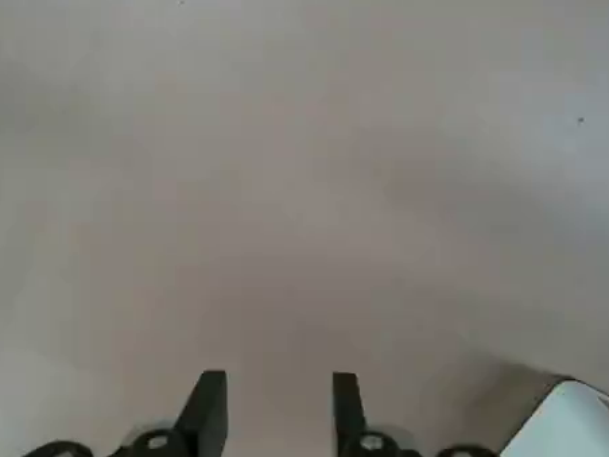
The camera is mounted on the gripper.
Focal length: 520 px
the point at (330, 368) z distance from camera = 45.3 centimeters
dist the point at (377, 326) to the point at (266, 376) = 10.8 centimeters
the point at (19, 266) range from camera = 42.9 centimeters
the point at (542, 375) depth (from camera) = 45.1 centimeters
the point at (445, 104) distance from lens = 38.2 centimeters
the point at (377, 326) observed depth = 44.0 centimeters
